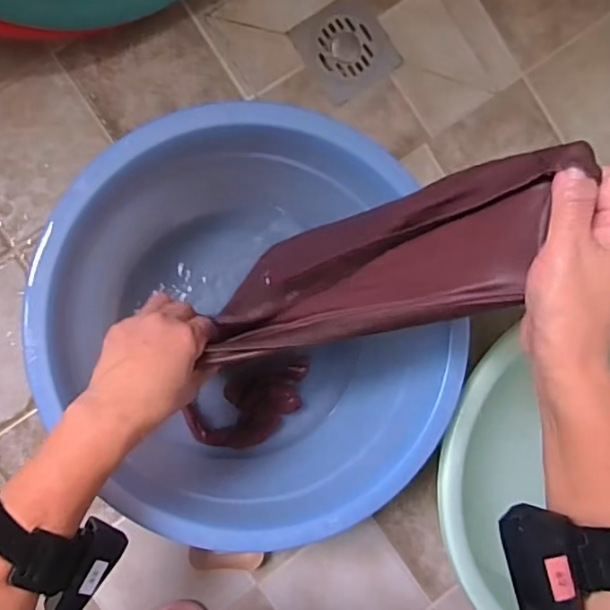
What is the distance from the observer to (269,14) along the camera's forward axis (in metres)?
0.633

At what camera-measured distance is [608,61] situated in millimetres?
728

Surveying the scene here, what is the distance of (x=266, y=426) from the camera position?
579mm

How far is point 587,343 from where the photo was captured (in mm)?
315

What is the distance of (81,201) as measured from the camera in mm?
411

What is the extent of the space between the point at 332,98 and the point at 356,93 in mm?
29

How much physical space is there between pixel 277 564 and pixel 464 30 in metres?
0.648

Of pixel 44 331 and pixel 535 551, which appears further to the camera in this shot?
pixel 44 331

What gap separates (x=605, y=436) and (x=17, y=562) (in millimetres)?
342

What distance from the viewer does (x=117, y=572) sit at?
0.580 m

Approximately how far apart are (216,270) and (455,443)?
0.300 m

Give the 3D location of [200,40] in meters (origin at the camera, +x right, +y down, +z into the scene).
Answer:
(-0.119, -0.287, 0.609)

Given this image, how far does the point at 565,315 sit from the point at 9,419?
51.6 centimetres

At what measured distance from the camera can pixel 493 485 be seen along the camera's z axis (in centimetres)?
55.0

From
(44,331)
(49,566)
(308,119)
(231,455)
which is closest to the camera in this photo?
(49,566)

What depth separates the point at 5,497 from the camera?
1.041 feet

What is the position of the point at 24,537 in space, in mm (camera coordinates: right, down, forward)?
(-171, 142, 305)

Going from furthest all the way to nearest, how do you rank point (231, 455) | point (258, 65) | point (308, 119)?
point (258, 65) > point (231, 455) > point (308, 119)

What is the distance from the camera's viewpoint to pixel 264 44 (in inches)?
24.87

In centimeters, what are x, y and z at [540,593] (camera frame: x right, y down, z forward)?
(13.0, 16.4, 31.7)

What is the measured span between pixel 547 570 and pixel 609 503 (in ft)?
0.165

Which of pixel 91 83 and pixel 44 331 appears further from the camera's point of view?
pixel 91 83

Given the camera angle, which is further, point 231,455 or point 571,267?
point 231,455
